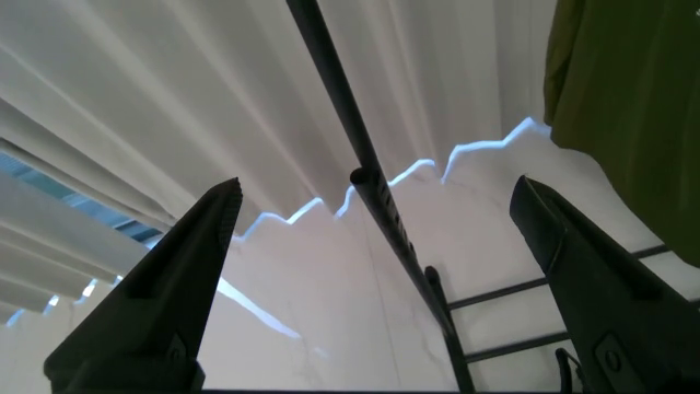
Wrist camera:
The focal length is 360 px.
Pixel column 76, row 54 appears at a camera distance of 82.8 centimetres.
Straight-line distance, pixel column 482, row 354 to pixel column 493, row 332: 6.6 centimetres.
The camera sees pixel column 482, row 354 at a depth of 92.3 centimetres.
From the lens, pixel column 276, row 105 is about 103.0 centimetres away.
Pixel column 534, row 48 sits 100.9 centimetres from the camera.
The distance from pixel column 276, row 105 to pixel column 76, row 54 is 48.6 centimetres.
